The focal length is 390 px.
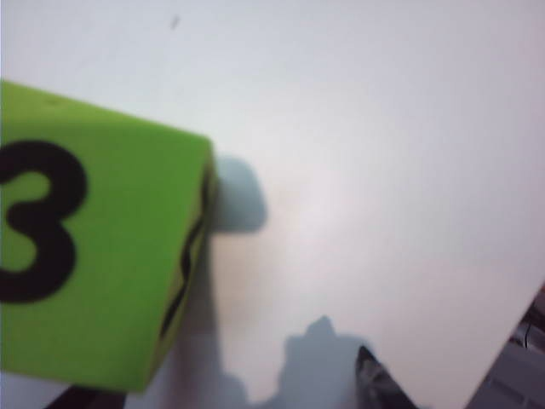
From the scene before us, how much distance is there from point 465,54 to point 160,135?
0.11m

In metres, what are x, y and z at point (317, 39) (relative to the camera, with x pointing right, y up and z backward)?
(0.012, 0.053, -0.124)

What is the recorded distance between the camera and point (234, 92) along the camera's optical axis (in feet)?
0.40

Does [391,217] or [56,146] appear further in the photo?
[391,217]

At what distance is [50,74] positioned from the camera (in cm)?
11.6

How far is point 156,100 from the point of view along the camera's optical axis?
120mm

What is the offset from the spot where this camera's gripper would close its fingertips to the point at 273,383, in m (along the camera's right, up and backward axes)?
(0.007, -0.020, -0.032)

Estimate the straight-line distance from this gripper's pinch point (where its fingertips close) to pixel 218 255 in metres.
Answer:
0.04

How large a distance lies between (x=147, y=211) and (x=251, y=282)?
65mm

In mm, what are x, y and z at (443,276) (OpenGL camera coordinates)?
(56, -24, -133)

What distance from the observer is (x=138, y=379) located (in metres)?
0.07

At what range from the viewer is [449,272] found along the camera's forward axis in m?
0.13

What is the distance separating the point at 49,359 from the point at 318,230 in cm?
8.3

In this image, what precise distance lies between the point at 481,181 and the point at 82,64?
0.439ft

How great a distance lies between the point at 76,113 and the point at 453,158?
0.11 metres

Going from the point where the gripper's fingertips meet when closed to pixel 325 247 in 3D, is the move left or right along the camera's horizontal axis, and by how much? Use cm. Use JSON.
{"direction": "right", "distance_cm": 2.4}

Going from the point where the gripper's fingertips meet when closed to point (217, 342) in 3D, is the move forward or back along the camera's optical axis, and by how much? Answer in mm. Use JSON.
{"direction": "forward", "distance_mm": 30}

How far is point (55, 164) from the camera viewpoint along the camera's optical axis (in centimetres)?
6.3

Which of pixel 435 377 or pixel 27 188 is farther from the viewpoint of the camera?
pixel 435 377

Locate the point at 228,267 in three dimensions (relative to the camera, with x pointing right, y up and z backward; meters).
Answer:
(-0.016, -0.020, -0.124)

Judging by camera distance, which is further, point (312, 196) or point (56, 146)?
point (312, 196)

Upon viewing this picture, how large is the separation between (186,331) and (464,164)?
10.8 centimetres

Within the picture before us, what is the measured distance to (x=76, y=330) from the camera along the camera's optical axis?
66 mm

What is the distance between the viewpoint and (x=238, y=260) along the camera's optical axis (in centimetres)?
12.5

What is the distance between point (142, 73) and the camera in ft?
0.39
